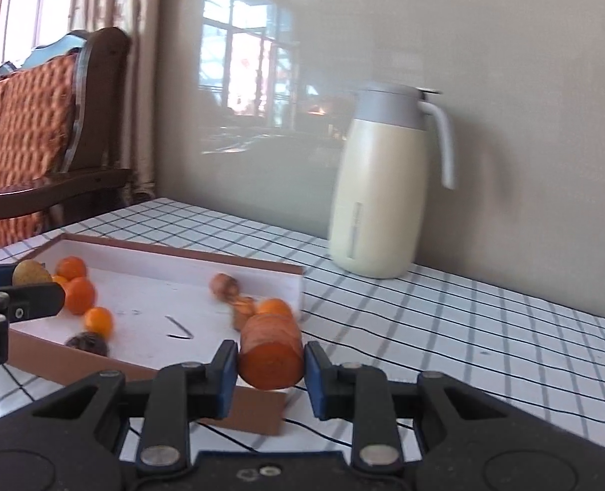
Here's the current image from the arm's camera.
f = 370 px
Depth comparison of the checked tablecloth at (505, 322) and the carrot chunk at (271, 358): the farther is the checked tablecloth.
The cream jug at (380, 192) and the carrot chunk at (271, 358) are 38.9cm apart.
As far as I can tell, the point at (346, 72) is 59.3cm from the camera.
In this image, the depth of the point at (136, 62) is roughly 70.9cm.
Between the point at (175, 445) and the cream jug at (380, 192), the object deeper in the scene is the cream jug at (380, 192).
Out of the point at (371, 98) and the point at (178, 357), the one further from the camera is the point at (371, 98).
Between the point at (134, 371) and the point at (190, 354), the one more in the foreground is the point at (134, 371).
